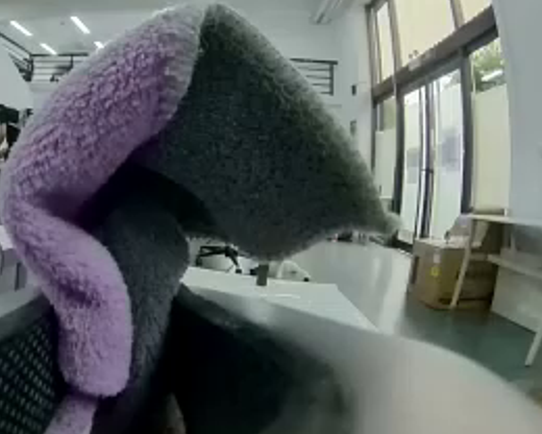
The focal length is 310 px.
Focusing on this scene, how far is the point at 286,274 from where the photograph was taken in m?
3.07

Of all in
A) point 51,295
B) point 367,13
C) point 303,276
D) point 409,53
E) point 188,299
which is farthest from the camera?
point 367,13

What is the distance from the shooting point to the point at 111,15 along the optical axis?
15.885 ft

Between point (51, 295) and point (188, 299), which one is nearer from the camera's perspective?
point (51, 295)

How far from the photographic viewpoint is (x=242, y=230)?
101mm

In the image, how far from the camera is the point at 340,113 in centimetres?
614.2

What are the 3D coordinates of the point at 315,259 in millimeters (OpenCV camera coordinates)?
(504, 477, 3864)

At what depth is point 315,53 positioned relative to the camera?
622.7 centimetres

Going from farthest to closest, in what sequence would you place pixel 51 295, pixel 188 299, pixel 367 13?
pixel 367 13 → pixel 188 299 → pixel 51 295

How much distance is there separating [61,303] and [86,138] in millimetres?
48

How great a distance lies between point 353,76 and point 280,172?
6446mm

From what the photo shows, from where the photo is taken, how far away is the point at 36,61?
4.45 metres

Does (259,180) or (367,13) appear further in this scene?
(367,13)

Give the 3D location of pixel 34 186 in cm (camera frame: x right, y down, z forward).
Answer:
(-5.1, -0.4, 5.6)

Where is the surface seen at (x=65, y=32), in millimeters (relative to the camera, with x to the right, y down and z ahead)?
(-3912, -3700, 4633)

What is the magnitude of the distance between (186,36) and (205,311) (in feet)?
0.25

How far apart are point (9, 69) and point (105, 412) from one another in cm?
567.2

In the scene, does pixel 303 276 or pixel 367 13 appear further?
pixel 367 13

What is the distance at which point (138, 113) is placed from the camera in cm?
6.0

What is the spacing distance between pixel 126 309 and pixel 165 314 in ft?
0.05

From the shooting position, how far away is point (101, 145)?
0.192ft

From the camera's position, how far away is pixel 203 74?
69 millimetres
